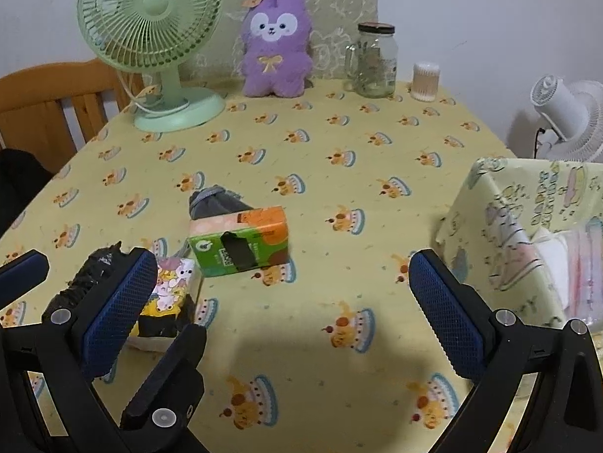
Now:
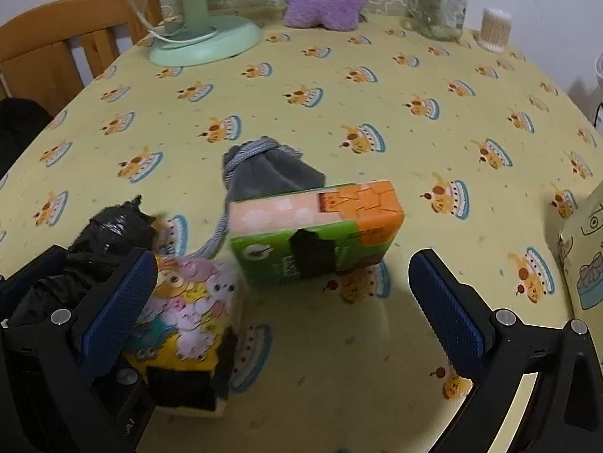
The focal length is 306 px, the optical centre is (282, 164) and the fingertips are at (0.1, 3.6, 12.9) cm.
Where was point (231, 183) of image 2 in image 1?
[193, 215]
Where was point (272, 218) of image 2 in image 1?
[212, 226]
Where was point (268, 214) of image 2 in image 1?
[209, 225]
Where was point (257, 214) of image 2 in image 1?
[204, 225]
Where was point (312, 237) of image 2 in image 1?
[233, 236]
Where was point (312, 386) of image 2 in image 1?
[242, 333]
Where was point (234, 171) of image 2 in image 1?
[195, 207]
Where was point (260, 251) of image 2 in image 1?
[205, 244]
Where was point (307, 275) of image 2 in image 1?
[240, 268]
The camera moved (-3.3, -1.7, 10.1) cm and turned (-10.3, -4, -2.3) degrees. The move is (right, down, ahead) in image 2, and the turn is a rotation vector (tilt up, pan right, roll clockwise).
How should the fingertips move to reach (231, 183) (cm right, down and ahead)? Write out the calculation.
Same point in image 1: (193, 215)
Lens distortion: too large to triangulate
Depth ~ 17.0 cm
Right of the camera = (x - centre x) * depth / focal length = (231 - 282) * 17.0 / 306 = -2.8 cm
Down from the camera = (y - centre y) * depth / focal length = (183 - 164) * 17.0 / 306 = 1.1 cm
From the fingertips = (right, down, depth) - fingertips = (-2.8, 1.1, 17.0) - (0.1, 3.6, 12.9) = (-2.9, -2.5, 4.1) cm
Would closing now pinch that exact spot? no
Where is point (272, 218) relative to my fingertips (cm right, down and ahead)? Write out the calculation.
Same point in image 1: (212, 226)
Lens distortion: too large to triangulate
Depth ~ 11.9 cm
Right of the camera = (x - centre x) * depth / focal length = (272 - 282) * 11.9 / 306 = -0.4 cm
Down from the camera = (y - centre y) * depth / focal length = (218 - 164) * 11.9 / 306 = 2.1 cm
From the fingertips = (right, down, depth) - fingertips = (-0.4, 2.1, 11.9) - (0.1, 3.6, 12.9) = (-0.5, -1.5, -1.0) cm
Would closing now pinch that exact spot? maybe
